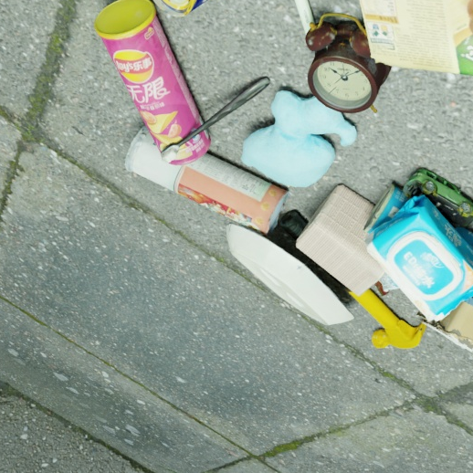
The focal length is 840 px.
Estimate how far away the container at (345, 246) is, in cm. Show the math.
Opposite edges: (312, 215), (384, 274)
True span parallel to the image plane ≈ 12.0 cm
Span in pixels = sqrt((384 - 312)^2 + (274 - 215)^2) = 93 px
Depth = focal length * true span / span in pixels = 840 * 12.0 / 93 = 108.4 cm
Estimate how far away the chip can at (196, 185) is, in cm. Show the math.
Opposite edges: (131, 142), (280, 213)
True span parallel to the image plane ≈ 22.4 cm
Span in pixels = sqrt((280 - 131)^2 + (213 - 142)^2) = 165 px
Depth = focal length * true span / span in pixels = 840 * 22.4 / 165 = 114.0 cm
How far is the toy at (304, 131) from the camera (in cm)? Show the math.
Opposite edges: (319, 101), (267, 178)
True span parallel to the image plane ≈ 11.3 cm
Span in pixels = sqrt((319 - 267)^2 + (178 - 101)^2) = 93 px
Depth = focal length * true span / span in pixels = 840 * 11.3 / 93 = 102.1 cm
